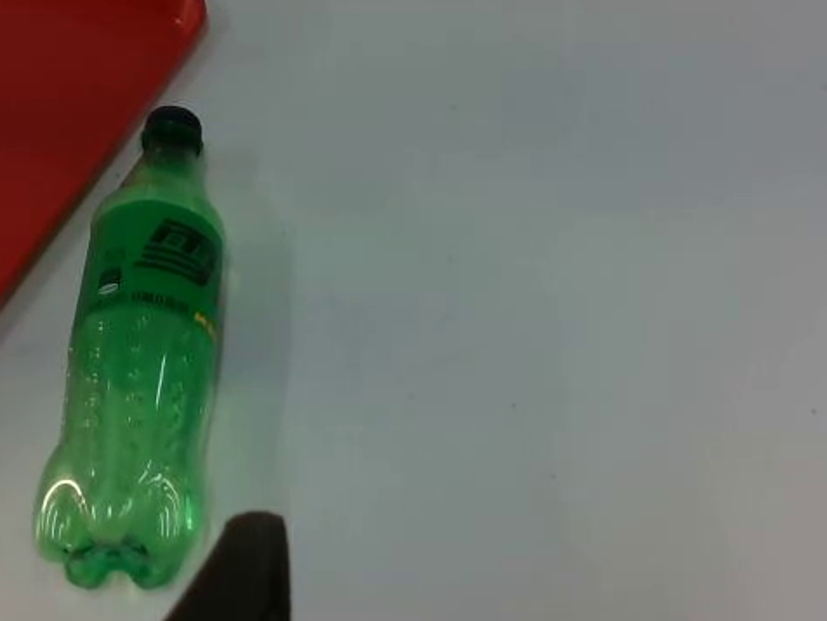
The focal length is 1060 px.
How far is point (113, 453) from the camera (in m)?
0.402
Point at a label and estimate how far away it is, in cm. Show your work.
Position in the image: (155, 254)
Edge pixels: (88, 260), (219, 273)
Apparent size = sqrt((219 - 88)**2 + (273 - 260)**2) = 132 px
True size ~ 5.7 cm
Distance from the camera = focal length * true size / apparent size = 1060 * 5.7 / 132 = 45.8 cm
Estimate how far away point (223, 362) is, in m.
0.483
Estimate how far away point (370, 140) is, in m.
0.574
